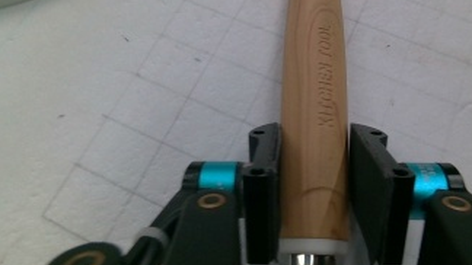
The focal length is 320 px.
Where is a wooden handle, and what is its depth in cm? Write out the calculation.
Position in the image: (315, 123)
Edges: (283, 107), (345, 107)
Size in the image = 345 - 283 = 62 px
Real size ≈ 1.8 cm
Depth = focal length * real size / size in the image = 320 * 1.8 / 62 = 9.3 cm
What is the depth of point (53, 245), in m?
0.105
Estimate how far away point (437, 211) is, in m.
0.064
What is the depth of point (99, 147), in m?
0.115
